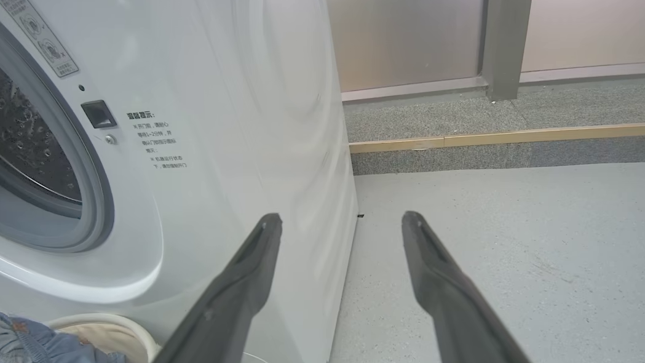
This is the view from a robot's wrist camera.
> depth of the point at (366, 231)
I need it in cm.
76.4 centimetres
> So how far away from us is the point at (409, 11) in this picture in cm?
97.3 centimetres
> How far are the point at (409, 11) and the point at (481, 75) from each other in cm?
34.6 centimetres
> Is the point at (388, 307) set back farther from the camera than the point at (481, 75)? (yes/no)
no
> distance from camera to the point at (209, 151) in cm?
23.5 centimetres
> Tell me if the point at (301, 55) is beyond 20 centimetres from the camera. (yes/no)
yes
